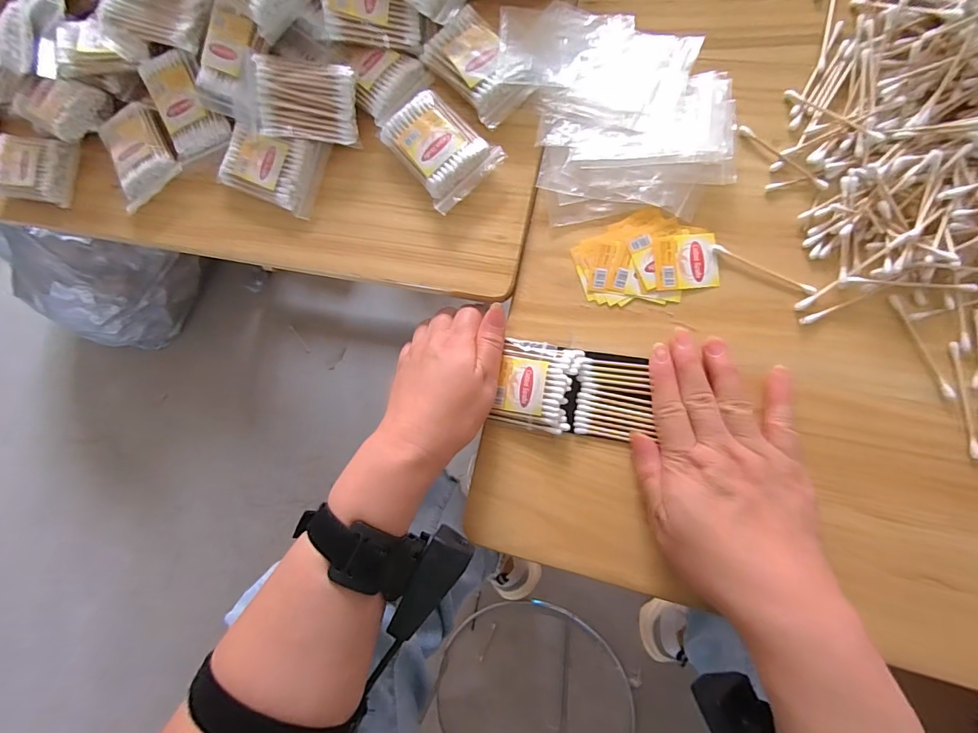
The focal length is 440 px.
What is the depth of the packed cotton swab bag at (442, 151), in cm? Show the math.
Opposite edges: (401, 107), (476, 187)
Actual size ≈ 8.5 cm
Apparent size = √((476 - 401)² + (187 - 107)²) = 110 px
Depth = focal length × actual size / apparent size = 440 × 8.5 / 110 = 34.0 cm
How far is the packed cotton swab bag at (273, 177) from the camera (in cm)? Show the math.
Opposite edges: (224, 154), (320, 184)
Actual size ≈ 8.3 cm
Apparent size = √((320 - 224)² + (184 - 154)²) = 101 px
Depth = focal length × actual size / apparent size = 440 × 8.3 / 101 = 36.2 cm
